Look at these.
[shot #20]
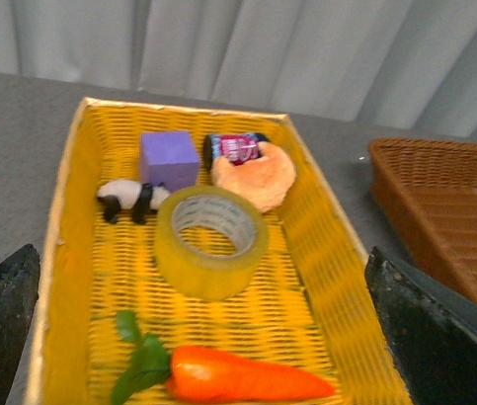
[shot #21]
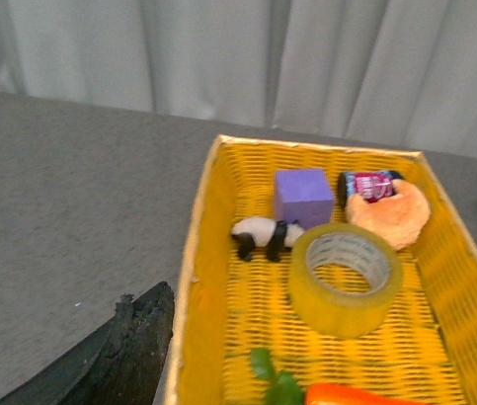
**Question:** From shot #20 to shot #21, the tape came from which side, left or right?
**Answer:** Left.

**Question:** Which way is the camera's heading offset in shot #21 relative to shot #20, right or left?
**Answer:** Left.

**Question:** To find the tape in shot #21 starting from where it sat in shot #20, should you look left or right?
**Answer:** Right.

